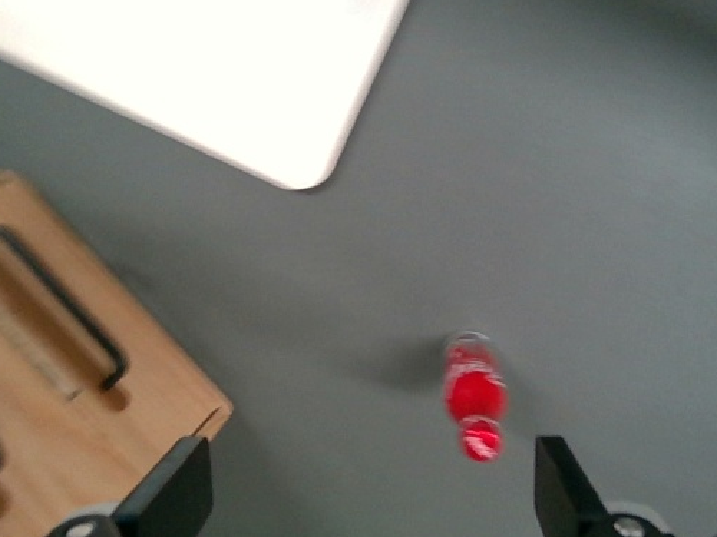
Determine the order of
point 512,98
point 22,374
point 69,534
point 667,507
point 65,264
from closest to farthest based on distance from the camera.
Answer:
point 69,534 → point 22,374 → point 512,98 → point 65,264 → point 667,507

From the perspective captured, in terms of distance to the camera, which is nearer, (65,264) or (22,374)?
(22,374)

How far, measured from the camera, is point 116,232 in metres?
0.60

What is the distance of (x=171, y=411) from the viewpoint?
54.2 cm

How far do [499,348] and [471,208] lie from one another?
0.502 feet

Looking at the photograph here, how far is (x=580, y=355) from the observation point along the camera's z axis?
0.57 meters

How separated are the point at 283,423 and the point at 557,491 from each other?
1.785 feet

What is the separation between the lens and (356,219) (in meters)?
0.57

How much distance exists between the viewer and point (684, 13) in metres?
0.49

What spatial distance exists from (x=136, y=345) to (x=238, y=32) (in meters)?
0.32

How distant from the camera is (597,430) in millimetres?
586

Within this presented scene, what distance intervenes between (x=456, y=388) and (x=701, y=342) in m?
0.29

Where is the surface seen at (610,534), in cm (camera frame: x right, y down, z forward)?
(4.3, 4.6, 9.1)

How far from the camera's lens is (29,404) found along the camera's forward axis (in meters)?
0.42

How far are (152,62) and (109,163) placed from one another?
0.11 metres

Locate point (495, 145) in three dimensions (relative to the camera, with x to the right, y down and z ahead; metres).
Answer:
(0.136, -0.122, 0.535)

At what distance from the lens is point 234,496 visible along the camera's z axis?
0.66 meters

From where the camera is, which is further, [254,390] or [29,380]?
[254,390]

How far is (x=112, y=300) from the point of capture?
58.0 cm

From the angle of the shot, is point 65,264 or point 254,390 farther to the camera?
point 254,390

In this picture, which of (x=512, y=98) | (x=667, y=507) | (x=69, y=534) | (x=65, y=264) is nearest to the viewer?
(x=69, y=534)

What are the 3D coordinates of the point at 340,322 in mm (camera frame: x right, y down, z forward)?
(-18, 58, 593)

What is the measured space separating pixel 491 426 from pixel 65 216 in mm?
482
